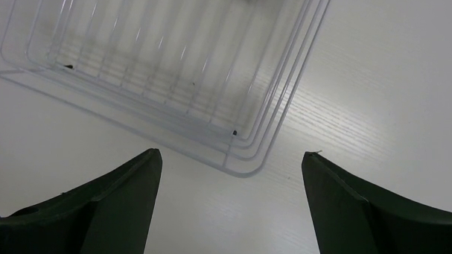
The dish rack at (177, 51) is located 26.0 centimeters from the end effector's fingertips.
